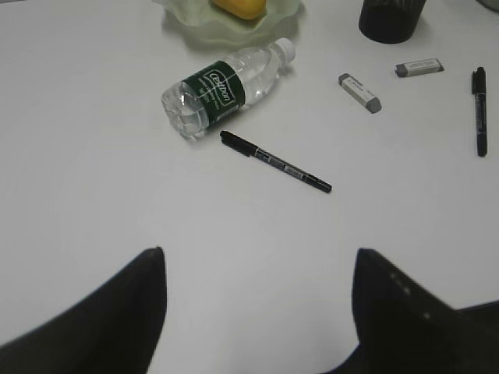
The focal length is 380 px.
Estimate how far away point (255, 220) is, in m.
0.386
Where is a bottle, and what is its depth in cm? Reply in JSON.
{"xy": [243, 77], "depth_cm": 43.6}
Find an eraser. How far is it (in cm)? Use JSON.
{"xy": [352, 86], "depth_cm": 47.5}
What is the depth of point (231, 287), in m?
0.349
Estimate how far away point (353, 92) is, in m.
0.473
